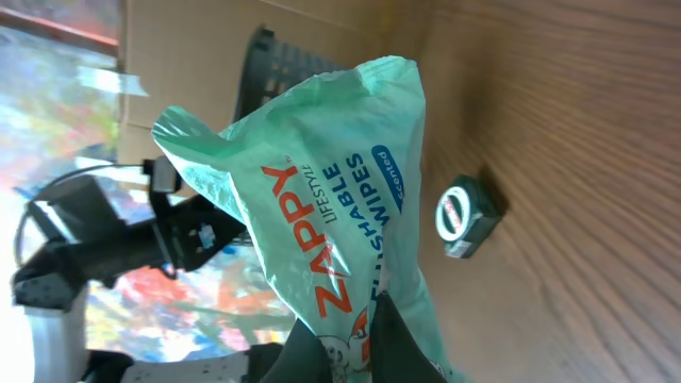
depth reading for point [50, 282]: 38.9 centimeters
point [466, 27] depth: 45.1 centimeters
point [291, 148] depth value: 8.8 centimeters
